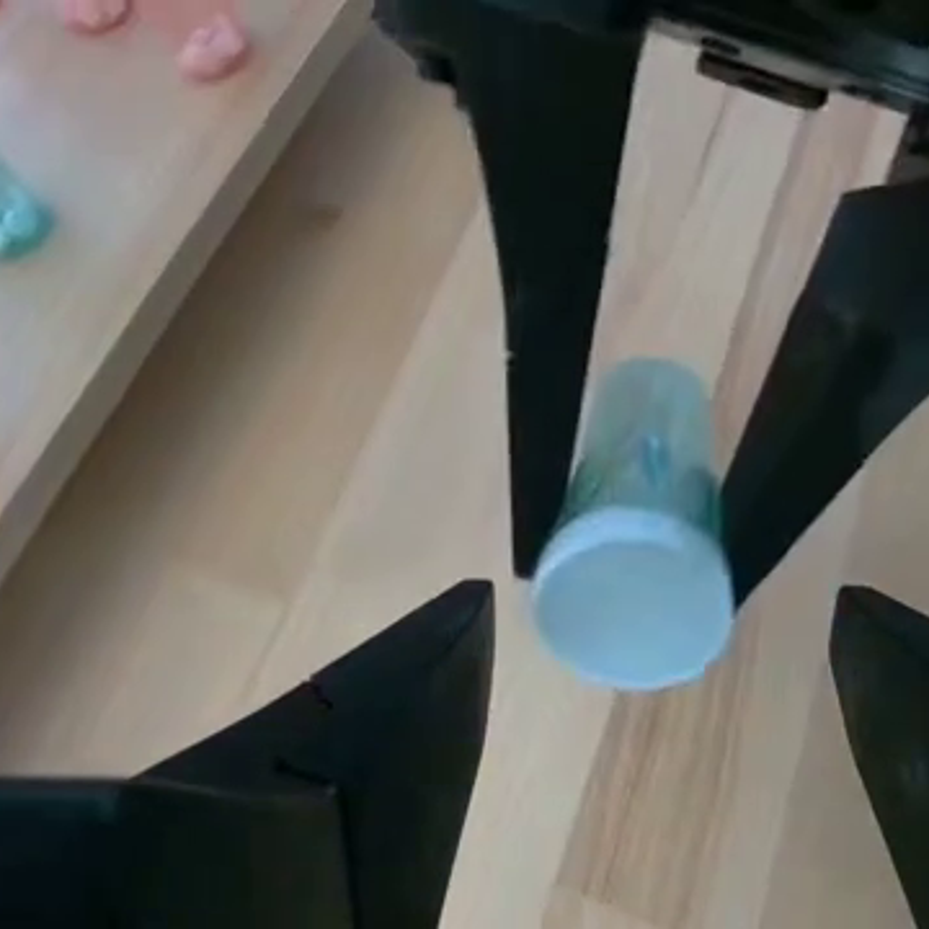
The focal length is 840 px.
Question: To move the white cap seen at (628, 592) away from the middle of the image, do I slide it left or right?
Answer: right

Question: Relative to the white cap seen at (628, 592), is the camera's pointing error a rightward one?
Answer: no

